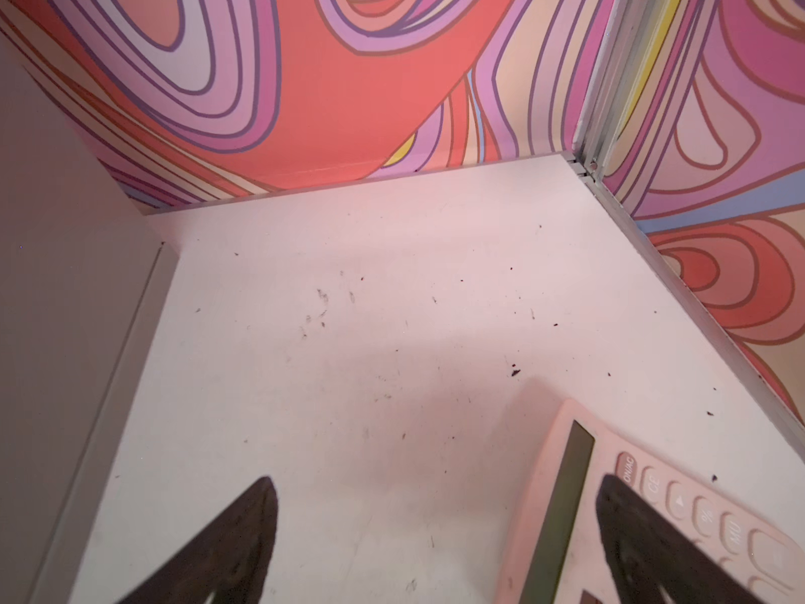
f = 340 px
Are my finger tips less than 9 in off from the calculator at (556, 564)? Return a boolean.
true
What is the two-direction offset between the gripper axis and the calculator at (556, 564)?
right by 2.4 in, down by 3.6 in
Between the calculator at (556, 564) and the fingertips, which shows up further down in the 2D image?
the calculator at (556, 564)
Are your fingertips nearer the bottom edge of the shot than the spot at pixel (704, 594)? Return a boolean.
false
